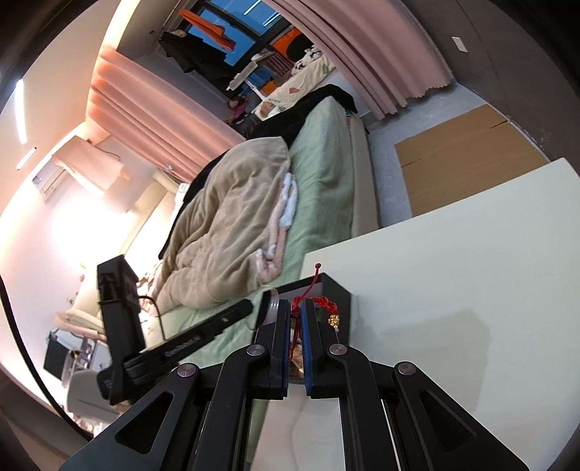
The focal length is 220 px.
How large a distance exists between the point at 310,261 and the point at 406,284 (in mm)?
173

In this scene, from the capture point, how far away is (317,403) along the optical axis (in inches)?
8.19

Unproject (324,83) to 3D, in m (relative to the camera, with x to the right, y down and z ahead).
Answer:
(0.219, -1.168, 1.247)

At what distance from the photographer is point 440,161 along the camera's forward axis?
79.4cm

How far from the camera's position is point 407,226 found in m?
0.257

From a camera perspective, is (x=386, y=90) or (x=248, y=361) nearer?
(x=248, y=361)

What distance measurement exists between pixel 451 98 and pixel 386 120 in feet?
1.737

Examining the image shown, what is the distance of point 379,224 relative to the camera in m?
0.906

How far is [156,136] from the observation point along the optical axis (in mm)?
1706

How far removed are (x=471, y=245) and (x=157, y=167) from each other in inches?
105.13

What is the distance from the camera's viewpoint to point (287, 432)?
0.666ft

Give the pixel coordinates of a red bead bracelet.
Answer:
(327,303)

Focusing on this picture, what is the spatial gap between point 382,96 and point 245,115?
4.127ft

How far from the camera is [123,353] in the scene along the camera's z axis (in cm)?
12.4

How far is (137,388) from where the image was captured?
117 millimetres

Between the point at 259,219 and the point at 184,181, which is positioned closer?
the point at 259,219

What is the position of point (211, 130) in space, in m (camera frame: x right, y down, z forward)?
(-0.698, -1.023, 1.634)

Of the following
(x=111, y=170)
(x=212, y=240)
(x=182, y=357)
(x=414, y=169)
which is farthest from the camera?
(x=111, y=170)
